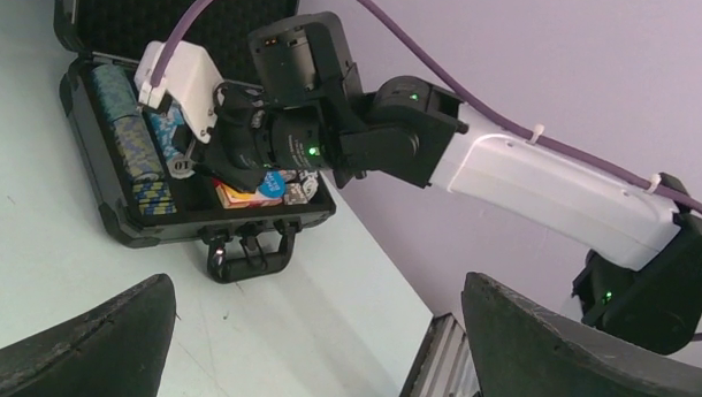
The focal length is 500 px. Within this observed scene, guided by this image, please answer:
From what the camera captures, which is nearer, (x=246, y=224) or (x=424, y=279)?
(x=246, y=224)

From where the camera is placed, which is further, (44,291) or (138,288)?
(44,291)

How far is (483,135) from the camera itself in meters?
0.37

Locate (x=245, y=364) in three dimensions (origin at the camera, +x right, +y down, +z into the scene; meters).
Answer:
(-0.115, 0.181, 0.526)

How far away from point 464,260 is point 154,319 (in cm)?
78.2

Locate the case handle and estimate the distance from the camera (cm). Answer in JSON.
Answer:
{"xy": [249, 254], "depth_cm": 58.5}

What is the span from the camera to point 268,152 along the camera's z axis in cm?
41.6

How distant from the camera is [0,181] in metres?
0.43

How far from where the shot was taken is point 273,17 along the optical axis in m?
0.73

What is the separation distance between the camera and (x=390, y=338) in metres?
0.74

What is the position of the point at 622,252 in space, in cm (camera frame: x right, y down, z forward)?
(20.5, 4.2, 38.5)

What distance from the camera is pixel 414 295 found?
862mm

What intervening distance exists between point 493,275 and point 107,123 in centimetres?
64.3

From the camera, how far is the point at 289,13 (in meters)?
0.75

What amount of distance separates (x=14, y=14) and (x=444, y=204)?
2.143ft

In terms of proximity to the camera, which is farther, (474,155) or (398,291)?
(398,291)

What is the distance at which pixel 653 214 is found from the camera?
36.9cm

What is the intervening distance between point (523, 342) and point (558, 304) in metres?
0.80
